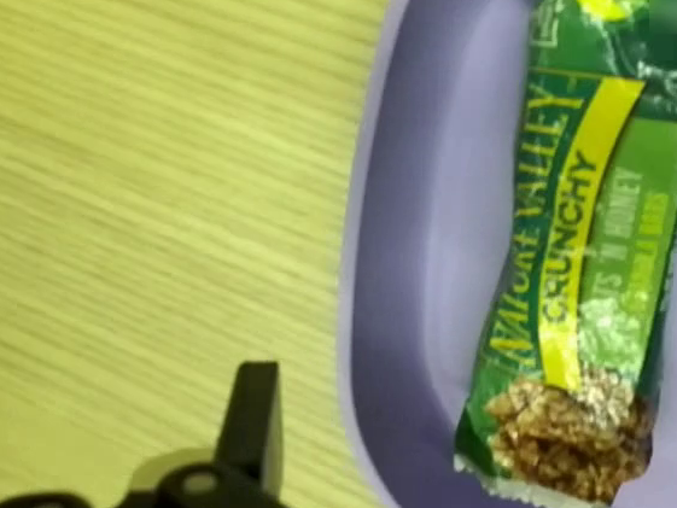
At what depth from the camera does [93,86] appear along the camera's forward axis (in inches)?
9.19

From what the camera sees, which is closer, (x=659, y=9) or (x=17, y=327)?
(x=659, y=9)

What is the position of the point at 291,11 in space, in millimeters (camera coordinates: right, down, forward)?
(-11, -58, 215)

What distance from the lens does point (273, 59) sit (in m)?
0.219

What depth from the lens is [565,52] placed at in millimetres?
173

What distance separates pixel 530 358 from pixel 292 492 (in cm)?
9.5

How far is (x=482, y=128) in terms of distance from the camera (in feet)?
0.684

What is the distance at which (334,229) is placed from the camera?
0.743 feet

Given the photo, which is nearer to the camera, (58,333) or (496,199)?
(496,199)

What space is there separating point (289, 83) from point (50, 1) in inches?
2.61

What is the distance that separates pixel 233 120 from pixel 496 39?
0.225 feet

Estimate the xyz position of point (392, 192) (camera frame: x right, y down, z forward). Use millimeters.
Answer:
(12, -14, 202)

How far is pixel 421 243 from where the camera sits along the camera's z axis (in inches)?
8.55

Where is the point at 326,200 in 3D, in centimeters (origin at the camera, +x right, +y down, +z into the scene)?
(-0.3, -1.3, 22.5)

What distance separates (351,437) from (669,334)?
0.080 meters

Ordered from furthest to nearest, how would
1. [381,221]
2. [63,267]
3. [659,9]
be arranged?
[63,267]
[381,221]
[659,9]

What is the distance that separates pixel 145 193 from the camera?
23.8cm

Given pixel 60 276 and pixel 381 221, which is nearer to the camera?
pixel 381 221

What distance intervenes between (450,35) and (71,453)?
168mm

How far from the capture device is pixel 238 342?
9.55 inches

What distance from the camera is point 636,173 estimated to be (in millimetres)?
173

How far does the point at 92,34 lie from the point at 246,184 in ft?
0.180

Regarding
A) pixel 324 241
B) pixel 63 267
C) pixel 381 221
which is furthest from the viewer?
pixel 63 267
